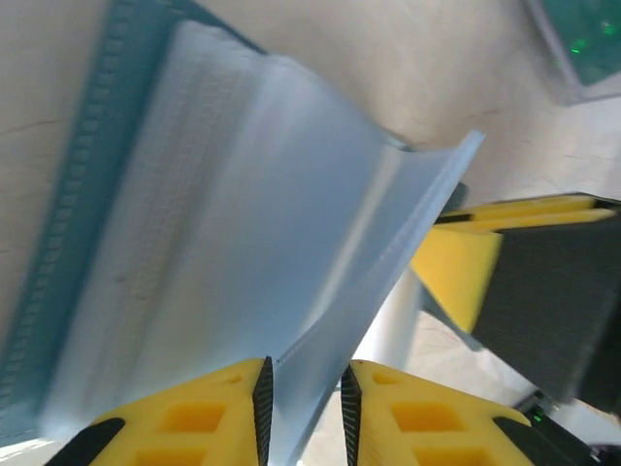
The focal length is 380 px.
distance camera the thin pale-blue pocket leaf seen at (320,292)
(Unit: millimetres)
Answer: 141 mm from the camera.
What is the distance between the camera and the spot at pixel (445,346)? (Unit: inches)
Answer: Looks like 9.3 in.
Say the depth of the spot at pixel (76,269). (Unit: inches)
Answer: Close to 3.6 in.
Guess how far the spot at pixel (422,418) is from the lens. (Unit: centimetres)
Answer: Estimated at 7.0 cm.
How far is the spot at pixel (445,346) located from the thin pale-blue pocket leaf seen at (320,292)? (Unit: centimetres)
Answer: Estimated: 13.5 cm.
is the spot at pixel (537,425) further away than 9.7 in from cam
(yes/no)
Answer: yes
